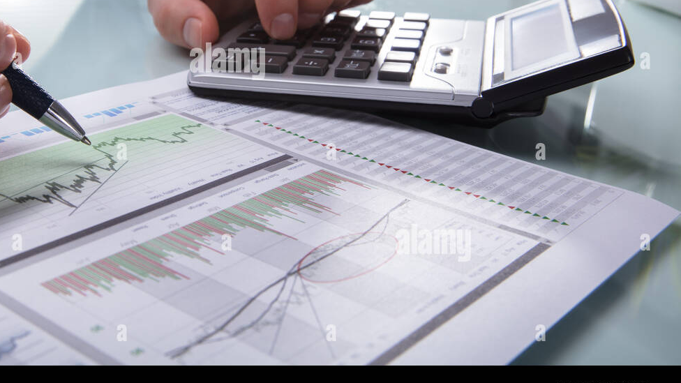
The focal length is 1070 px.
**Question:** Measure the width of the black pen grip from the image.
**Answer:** A gripper closing on the black pen grip needs an opening of about 1 cm.

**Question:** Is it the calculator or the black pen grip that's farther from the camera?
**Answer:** Between the calculator and the black pen grip, the more distant from the lens is the calculator.

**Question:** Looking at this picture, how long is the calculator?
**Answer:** Tip to tip, the calculator measures about 18 cm.

